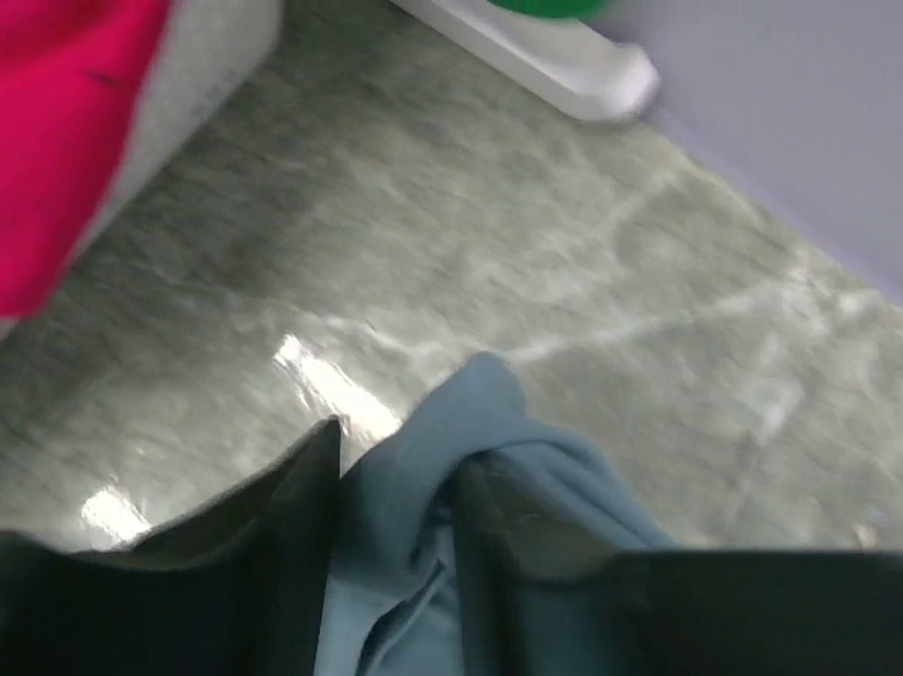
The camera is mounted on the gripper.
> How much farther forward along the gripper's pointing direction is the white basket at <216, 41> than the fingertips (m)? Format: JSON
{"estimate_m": 0.156}
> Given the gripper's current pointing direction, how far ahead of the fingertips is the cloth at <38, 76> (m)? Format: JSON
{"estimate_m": 0.060}
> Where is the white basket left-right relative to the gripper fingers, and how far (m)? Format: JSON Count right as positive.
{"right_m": -0.073}
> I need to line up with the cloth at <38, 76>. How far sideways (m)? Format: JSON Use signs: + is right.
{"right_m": -0.086}
